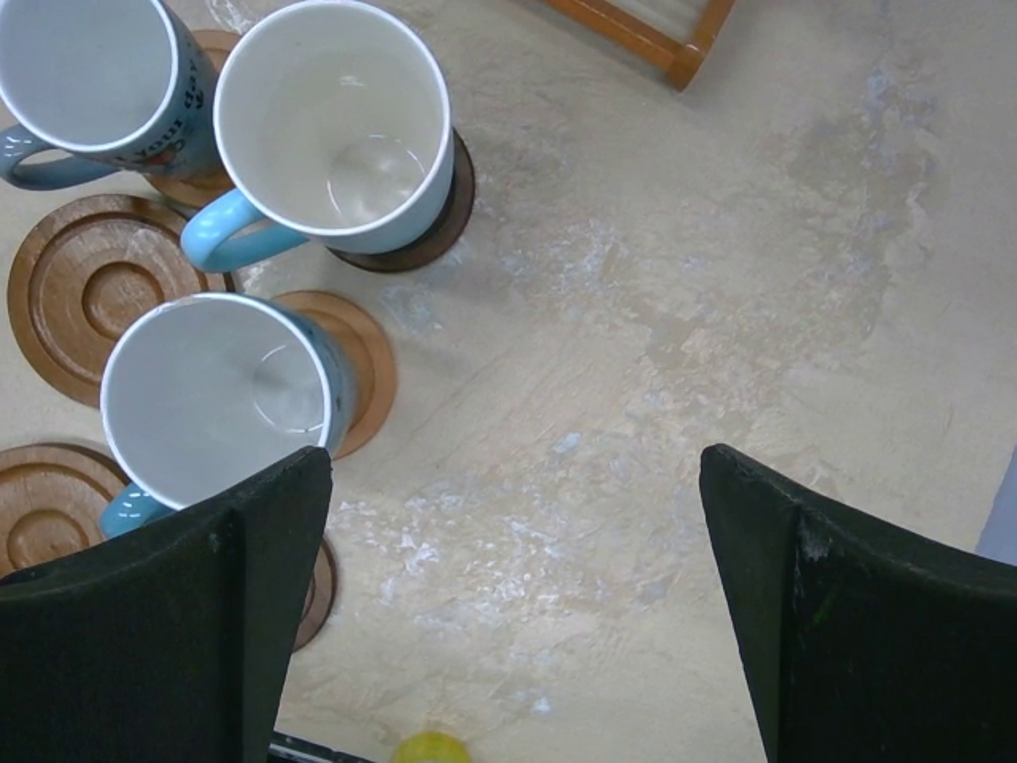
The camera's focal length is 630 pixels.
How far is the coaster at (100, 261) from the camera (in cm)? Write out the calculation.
Actual span ≈ 10.7 cm
Edges: (22, 352), (181, 216)
Span in pixels = √((181 − 22)² + (352 − 216)²) = 209 px
Distance = focal length × actual span ÷ span in pixels = 630 × 10.7 ÷ 209 = 32.3 cm
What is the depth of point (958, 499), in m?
0.36
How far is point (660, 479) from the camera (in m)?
0.35
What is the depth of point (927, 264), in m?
0.35
